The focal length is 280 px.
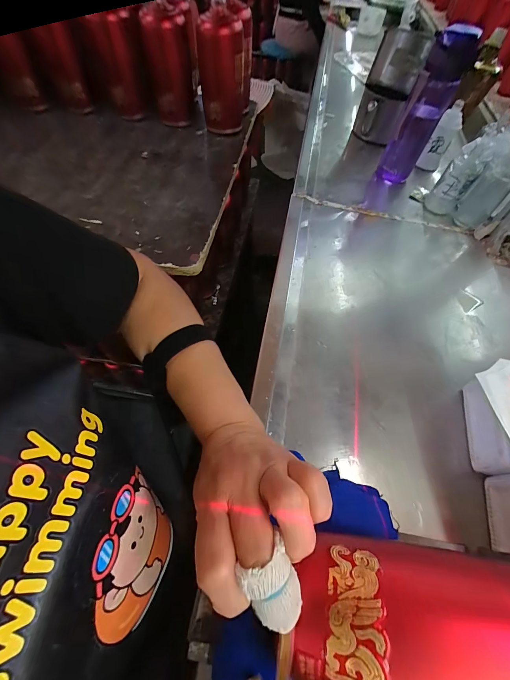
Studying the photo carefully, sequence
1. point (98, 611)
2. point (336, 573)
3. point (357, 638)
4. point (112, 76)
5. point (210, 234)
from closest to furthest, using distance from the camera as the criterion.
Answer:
point (357, 638), point (336, 573), point (98, 611), point (210, 234), point (112, 76)

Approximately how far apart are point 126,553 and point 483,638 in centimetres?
22.9

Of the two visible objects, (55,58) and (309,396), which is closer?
(309,396)

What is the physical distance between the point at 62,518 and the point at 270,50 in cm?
198.7

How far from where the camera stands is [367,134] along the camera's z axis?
2.179ft

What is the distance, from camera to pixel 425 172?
64.5 centimetres

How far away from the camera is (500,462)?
28.1 cm

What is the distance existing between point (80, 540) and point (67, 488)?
0.036m

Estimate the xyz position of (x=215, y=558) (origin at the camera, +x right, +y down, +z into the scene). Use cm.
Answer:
(-2.0, 11.2, 14.5)

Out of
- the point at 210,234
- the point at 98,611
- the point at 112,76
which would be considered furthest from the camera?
the point at 112,76

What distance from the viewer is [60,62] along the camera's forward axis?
55.2 cm

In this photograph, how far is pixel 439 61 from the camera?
45.8cm

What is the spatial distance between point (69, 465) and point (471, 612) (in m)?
0.255

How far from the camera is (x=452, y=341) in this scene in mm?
405

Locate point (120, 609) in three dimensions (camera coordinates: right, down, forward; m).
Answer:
(-0.099, 0.198, 0.208)

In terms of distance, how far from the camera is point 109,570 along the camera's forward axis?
0.203 metres

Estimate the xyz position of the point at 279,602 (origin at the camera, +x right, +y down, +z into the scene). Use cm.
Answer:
(1.2, 13.0, 14.1)

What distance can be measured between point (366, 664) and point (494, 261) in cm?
60.1

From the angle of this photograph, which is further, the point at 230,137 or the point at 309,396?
the point at 230,137

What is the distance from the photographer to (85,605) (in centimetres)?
18.3

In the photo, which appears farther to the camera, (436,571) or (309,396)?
(309,396)

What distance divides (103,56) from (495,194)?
807 mm

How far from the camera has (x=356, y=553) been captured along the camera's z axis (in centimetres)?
17.8
